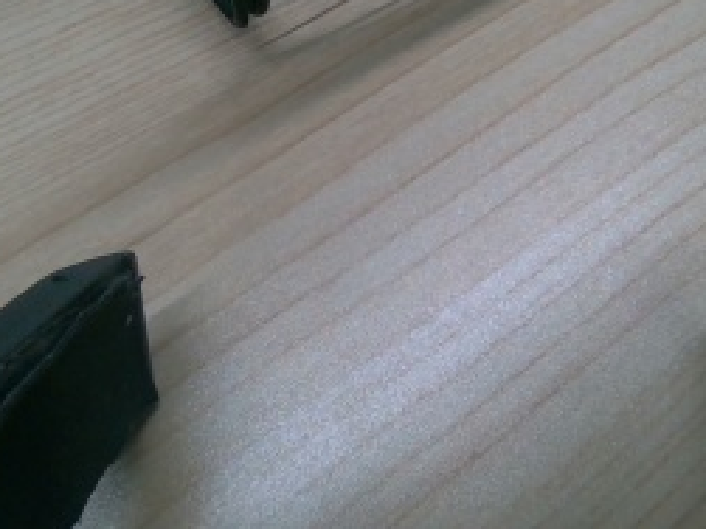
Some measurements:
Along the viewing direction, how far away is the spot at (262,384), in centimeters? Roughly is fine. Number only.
10
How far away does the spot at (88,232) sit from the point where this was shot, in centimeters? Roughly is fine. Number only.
11
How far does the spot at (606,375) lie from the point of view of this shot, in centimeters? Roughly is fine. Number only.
9
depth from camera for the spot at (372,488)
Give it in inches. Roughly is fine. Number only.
4
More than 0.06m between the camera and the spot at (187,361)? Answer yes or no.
yes
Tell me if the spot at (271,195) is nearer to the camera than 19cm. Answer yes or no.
yes
